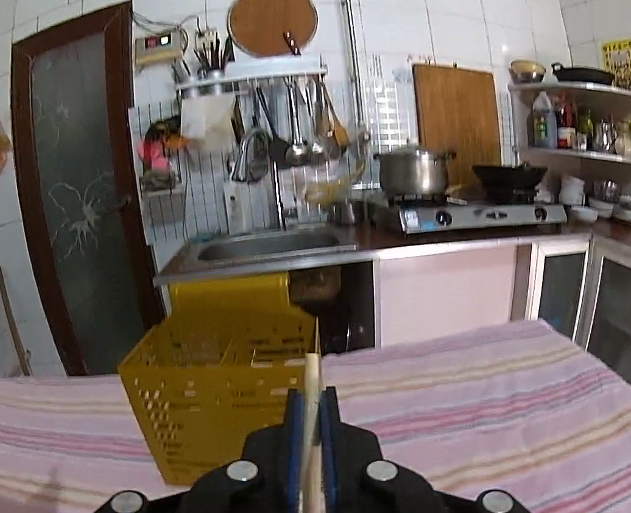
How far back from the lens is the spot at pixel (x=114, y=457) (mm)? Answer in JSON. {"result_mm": 301}
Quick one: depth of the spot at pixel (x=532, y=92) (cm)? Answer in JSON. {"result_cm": 151}
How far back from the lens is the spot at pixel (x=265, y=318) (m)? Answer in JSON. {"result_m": 0.31}
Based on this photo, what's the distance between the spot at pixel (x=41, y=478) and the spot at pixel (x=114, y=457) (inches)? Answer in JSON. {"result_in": 4}
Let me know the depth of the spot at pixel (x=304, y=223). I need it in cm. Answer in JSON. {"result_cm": 149}
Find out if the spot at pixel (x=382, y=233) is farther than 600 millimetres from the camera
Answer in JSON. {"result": true}
